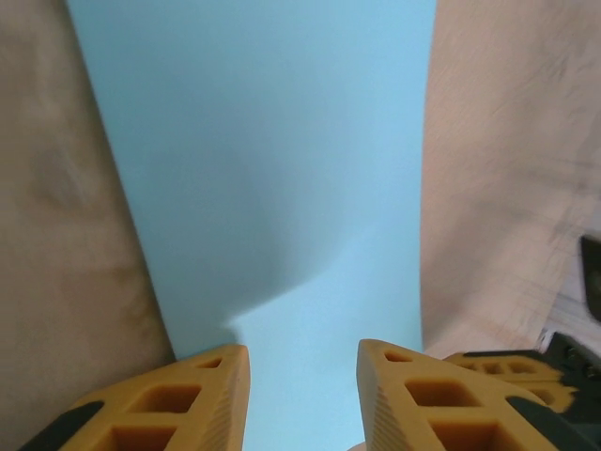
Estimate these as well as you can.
how far from the blue paper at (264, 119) are the gripper tips right now
Answer in millimetres. Just the number.

59

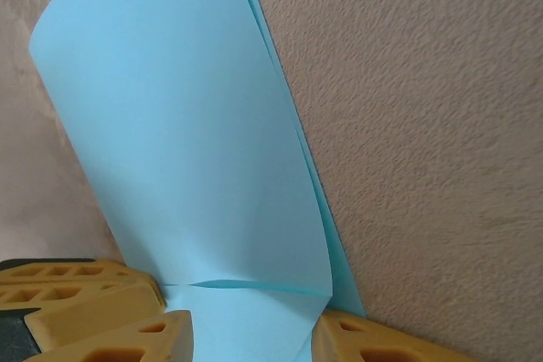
how far from the light-blue paper sheet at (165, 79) are the gripper tips right now
Answer in millimetres. Just the number.

70

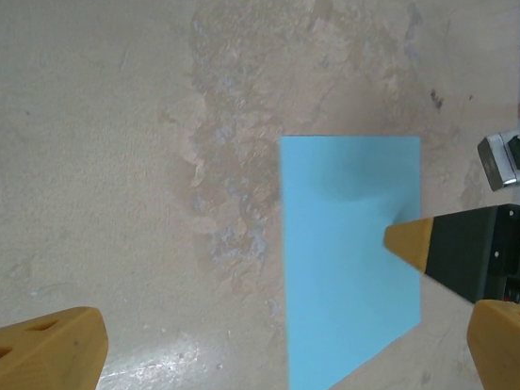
how far from the blue paper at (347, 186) are the gripper tips right now
Answer in millimetres. Just the number.

209

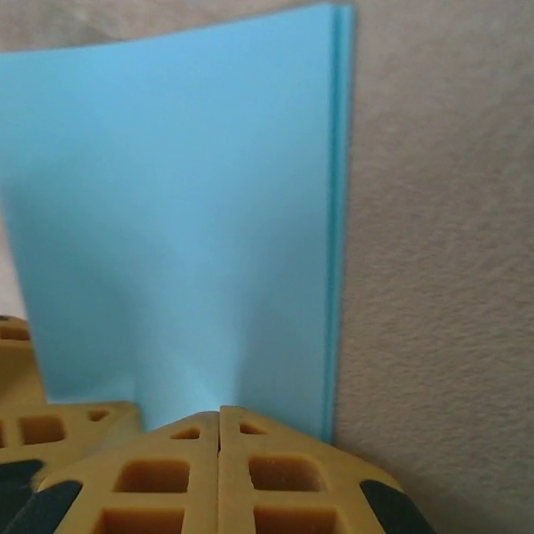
how far from the blue paper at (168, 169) are the gripper tips right now
Answer in millimetres. Just the number.

55

